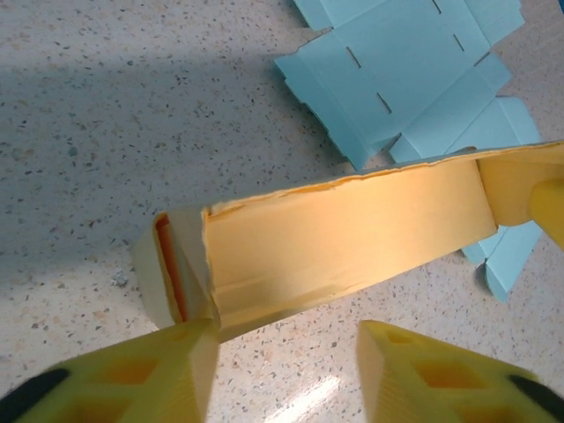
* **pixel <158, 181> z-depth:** 19.4 centimetres.
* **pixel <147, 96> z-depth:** 20.0 centimetres.
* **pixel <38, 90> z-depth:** 17.6 centimetres.
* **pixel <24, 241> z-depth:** 16.2 centimetres.
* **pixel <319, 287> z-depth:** 11.1 centimetres.
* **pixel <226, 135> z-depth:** 21.8 centimetres.
